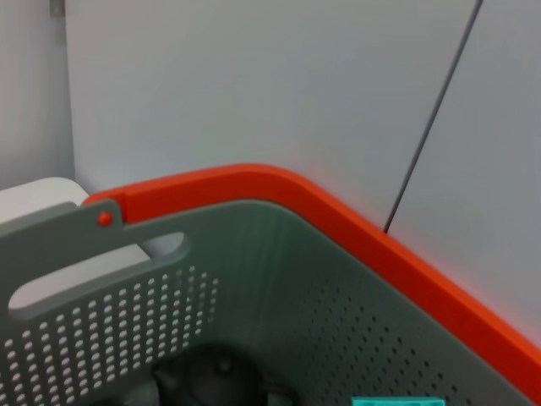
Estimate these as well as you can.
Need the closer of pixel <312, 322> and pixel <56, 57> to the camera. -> pixel <312, 322>
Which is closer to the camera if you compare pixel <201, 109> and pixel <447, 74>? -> pixel <447, 74>
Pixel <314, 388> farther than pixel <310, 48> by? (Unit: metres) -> 0.090 meters
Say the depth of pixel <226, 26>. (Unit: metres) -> 0.359 meters
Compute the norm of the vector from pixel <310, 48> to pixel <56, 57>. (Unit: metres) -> 0.354 meters
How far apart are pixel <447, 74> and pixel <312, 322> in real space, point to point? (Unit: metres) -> 0.203 meters
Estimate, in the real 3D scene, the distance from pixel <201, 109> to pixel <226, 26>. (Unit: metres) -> 0.074 meters
